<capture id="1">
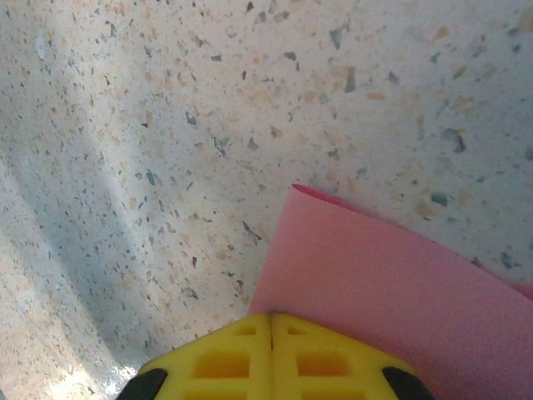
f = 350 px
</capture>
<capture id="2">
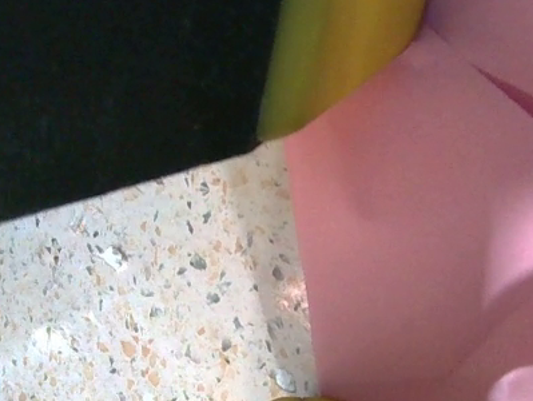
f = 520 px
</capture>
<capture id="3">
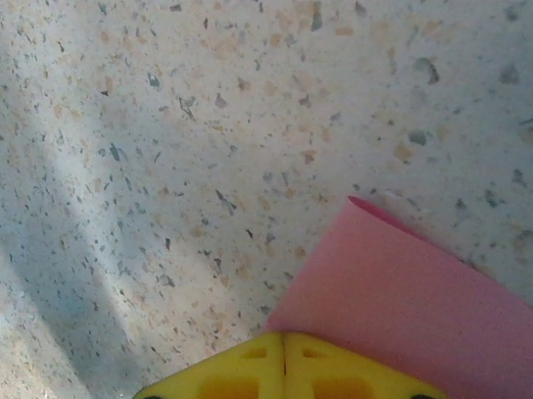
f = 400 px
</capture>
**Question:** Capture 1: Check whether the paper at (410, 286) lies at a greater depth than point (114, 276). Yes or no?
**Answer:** No

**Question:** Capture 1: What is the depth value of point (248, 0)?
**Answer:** Around 76 millimeters.

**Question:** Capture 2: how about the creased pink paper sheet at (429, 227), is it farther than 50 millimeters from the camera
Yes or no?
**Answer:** Yes

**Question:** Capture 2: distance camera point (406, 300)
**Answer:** Close to 80 millimeters.

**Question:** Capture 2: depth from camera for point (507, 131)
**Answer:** Approximately 71 millimeters.

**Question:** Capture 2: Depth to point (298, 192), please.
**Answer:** Close to 93 millimeters.

